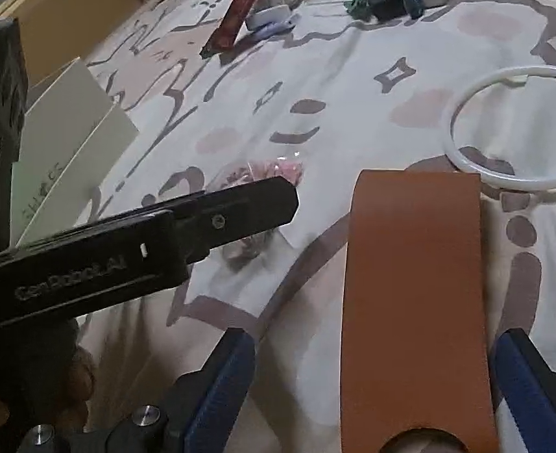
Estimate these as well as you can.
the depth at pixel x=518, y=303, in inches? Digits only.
4.2
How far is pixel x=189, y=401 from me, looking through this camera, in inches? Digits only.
3.3
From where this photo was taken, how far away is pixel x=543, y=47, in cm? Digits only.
16.9
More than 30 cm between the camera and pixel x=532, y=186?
no
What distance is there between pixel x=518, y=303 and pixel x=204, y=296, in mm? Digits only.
139
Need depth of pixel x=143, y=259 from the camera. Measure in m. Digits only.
0.104
